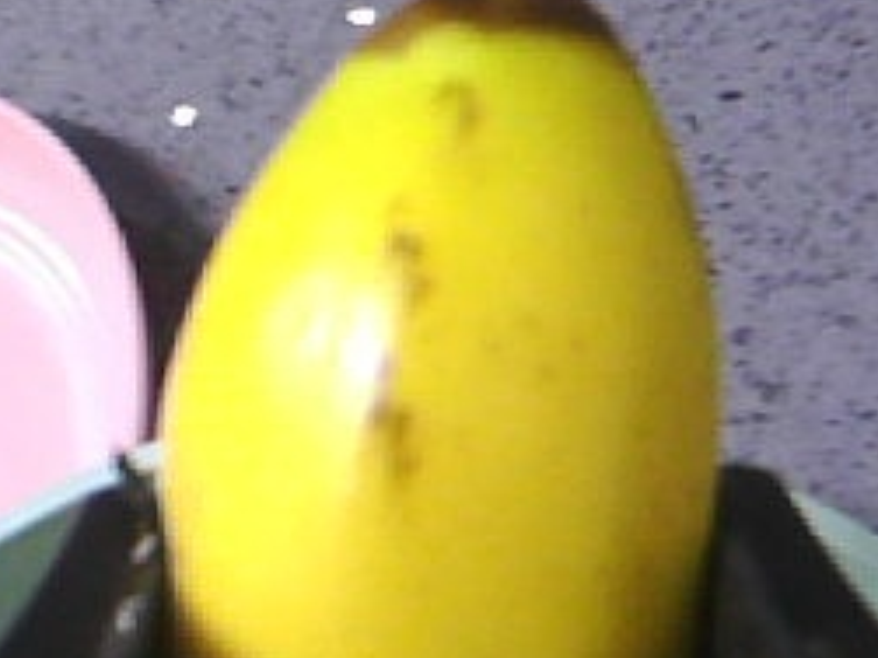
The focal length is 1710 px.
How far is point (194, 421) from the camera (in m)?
0.10
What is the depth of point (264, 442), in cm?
9.4
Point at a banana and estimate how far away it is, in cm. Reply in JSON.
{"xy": [442, 397], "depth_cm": 9.1}
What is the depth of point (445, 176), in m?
0.10
